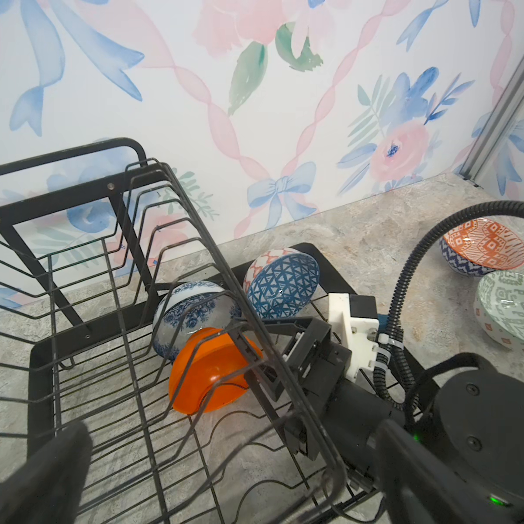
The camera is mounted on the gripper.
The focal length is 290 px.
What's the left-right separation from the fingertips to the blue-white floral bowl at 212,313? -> left 2.7cm
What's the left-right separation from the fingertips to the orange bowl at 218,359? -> left 1.4cm
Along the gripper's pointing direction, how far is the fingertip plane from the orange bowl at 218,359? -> 19.3cm
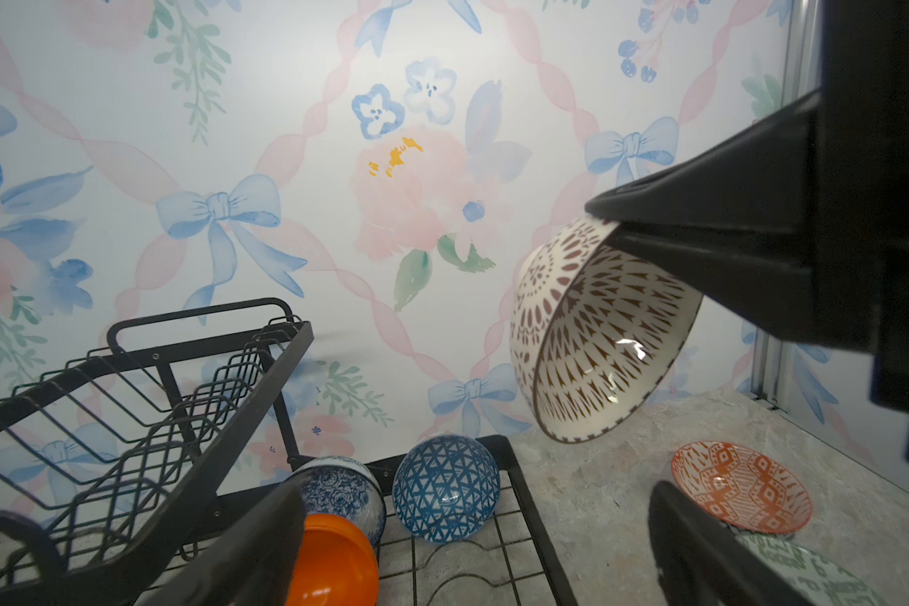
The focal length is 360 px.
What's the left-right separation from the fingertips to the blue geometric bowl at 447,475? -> left 3.2cm
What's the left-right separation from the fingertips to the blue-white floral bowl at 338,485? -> left 15.6cm
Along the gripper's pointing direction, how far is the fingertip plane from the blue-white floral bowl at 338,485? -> 21.7cm
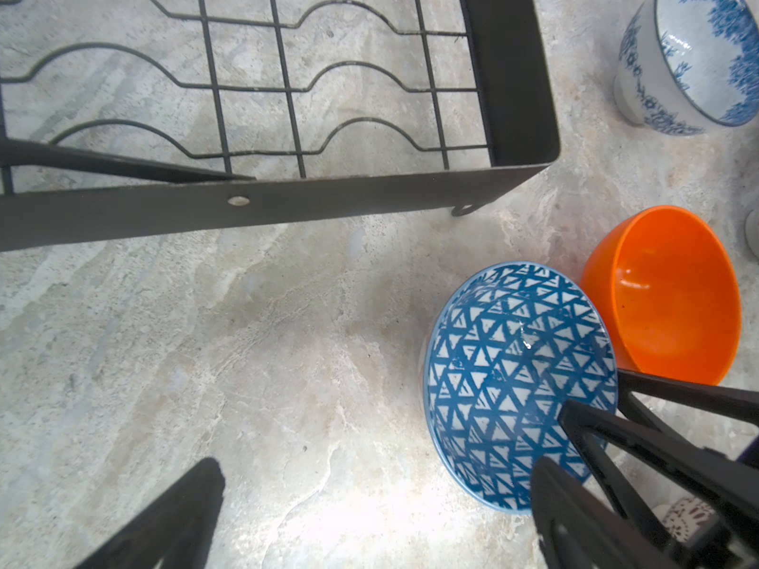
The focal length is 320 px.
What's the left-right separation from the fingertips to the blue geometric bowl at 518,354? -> right 9.7cm
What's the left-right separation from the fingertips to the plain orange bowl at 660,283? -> right 22.1cm
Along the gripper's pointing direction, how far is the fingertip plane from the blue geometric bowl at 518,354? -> 11.0cm
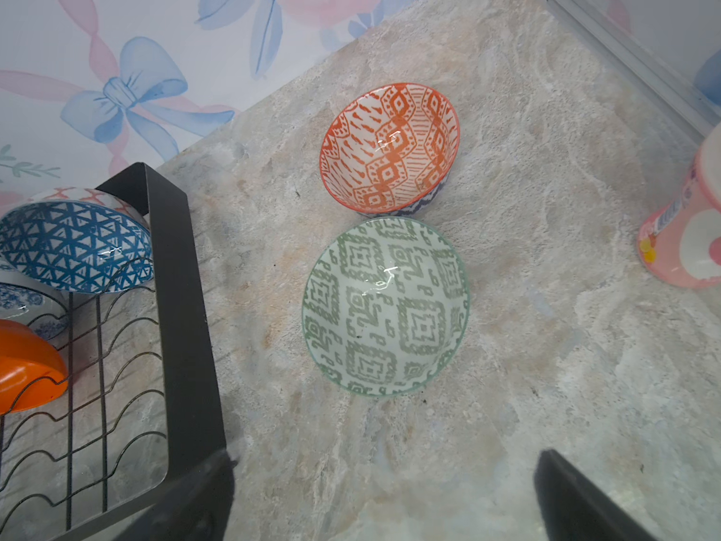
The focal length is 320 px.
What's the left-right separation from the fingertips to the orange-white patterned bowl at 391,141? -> right 1.1cm
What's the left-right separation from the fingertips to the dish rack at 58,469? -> left 32.4cm
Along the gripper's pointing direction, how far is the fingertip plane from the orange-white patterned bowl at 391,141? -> 27.2cm
